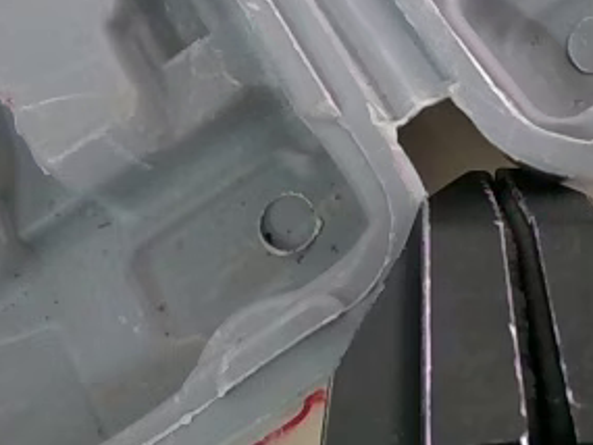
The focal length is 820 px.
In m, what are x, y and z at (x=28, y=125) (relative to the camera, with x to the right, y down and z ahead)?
(-0.034, -0.013, 0.109)

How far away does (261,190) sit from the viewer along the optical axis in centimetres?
11.2

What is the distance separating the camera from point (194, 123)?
111 millimetres

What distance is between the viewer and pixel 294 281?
0.108 m

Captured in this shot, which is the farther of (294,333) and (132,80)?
(132,80)

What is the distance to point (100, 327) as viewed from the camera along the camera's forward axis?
0.116 metres

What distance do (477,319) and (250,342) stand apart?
0.030 meters

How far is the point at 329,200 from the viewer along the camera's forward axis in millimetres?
108

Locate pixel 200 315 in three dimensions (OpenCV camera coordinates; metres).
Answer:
(-0.012, 0.012, 0.111)

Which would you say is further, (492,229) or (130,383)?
(130,383)

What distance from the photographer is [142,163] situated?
0.365 feet

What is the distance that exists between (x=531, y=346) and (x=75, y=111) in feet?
0.225

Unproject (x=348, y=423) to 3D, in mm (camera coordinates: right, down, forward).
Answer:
(4, 15, 63)

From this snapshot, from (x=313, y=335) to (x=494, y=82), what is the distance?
0.036 m

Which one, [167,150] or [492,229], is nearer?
[492,229]

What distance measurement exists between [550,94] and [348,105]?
2.7 cm

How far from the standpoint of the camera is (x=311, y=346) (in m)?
0.088

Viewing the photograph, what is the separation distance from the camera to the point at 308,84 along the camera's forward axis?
0.309 feet

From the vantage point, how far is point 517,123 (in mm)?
88
